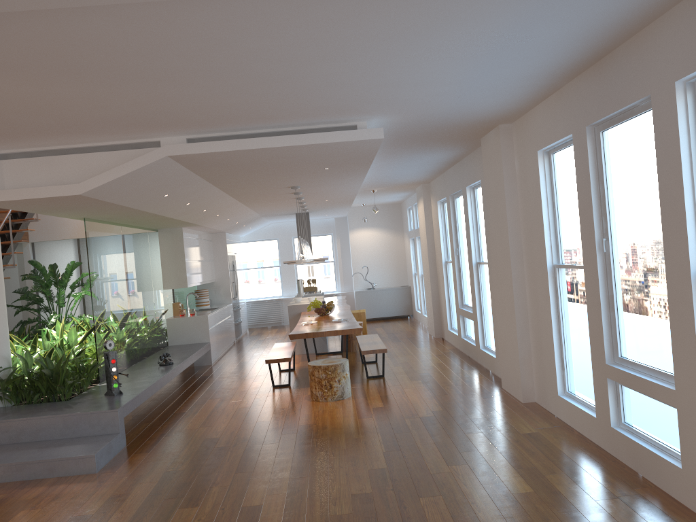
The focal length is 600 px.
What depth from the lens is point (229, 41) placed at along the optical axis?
9.97 ft

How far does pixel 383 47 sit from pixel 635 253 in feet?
6.80

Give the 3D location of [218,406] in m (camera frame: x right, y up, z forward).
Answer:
(-1.46, -1.65, 6.82)

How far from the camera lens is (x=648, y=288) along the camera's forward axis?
3752 mm

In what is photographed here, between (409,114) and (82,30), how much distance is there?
2875 millimetres

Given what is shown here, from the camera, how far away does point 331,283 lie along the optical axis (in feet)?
49.4

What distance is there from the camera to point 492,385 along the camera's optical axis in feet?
22.0

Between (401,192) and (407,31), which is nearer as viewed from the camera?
(407,31)

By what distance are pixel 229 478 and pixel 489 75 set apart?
3437 mm

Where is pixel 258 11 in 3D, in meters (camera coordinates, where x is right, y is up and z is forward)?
(-0.40, 1.12, 2.72)

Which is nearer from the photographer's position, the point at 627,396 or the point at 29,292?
the point at 627,396

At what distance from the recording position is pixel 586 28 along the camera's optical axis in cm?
331

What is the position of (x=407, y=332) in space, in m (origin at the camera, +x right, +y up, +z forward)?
(1.15, -1.37, 11.66)

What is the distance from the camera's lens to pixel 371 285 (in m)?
14.4

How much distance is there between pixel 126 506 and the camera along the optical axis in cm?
412

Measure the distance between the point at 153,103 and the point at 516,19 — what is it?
7.80 feet

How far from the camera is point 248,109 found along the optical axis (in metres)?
4.41

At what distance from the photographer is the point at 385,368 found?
8.23 meters

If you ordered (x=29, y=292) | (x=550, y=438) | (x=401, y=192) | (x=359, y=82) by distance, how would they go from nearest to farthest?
(x=359, y=82) < (x=550, y=438) < (x=29, y=292) < (x=401, y=192)

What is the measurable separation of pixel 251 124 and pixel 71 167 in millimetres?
1589

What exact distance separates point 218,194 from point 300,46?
470 centimetres

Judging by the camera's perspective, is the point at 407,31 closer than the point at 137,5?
No

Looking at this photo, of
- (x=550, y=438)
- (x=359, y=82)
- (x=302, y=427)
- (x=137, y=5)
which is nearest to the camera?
(x=137, y=5)
